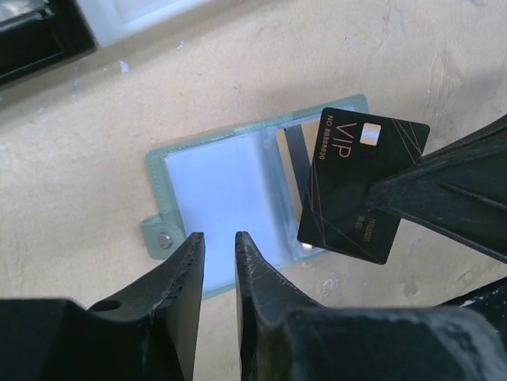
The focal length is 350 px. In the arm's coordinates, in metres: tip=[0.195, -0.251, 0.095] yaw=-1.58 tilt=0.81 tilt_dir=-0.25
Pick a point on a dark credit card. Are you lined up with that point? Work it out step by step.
Dark credit card: pixel (361, 147)
Going straight down, the gripper lands at: (193, 213)
Error right in the picture ~ 0.081 m
Error up in the picture ~ 0.042 m
Picture right, in the arm's axes = (cos(yaw), sin(yaw)) = (cos(-1.58), sin(-1.58)) = (-0.009, -1.000)
Picture up, in the arm's axes = (-sin(yaw), cos(yaw)) = (1.000, -0.009)
Move = error right * picture right + error up * picture up = 0.081 * (-0.009, -1.000) + 0.042 * (1.000, -0.009) = (0.041, -0.081) m
Target = tip + move = (0.195, -0.251) + (0.041, -0.081) = (0.236, -0.332) m
Distance to move = sqrt(0.041**2 + (-0.081)**2) = 0.091 m
Lined up (within 0.02 m)? 0.091 >= 0.02, so no
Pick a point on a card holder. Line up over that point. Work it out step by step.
Card holder: pixel (221, 183)
Going straight down, the gripper lands at: (193, 213)
Error right in the picture ~ 0.017 m
Error up in the picture ~ 0.020 m
Picture right, in the arm's axes = (cos(yaw), sin(yaw)) = (cos(-1.58), sin(-1.58)) = (-0.009, -1.000)
Picture up, in the arm's axes = (-sin(yaw), cos(yaw)) = (1.000, -0.009)
Move = error right * picture right + error up * picture up = 0.017 * (-0.009, -1.000) + 0.020 * (1.000, -0.009) = (0.020, -0.017) m
Target = tip + move = (0.195, -0.251) + (0.020, -0.017) = (0.215, -0.268) m
Distance to move = sqrt(0.020**2 + (-0.017)**2) = 0.026 m
Lined up before moving (within 0.02 m)? 0.026 >= 0.02, so no
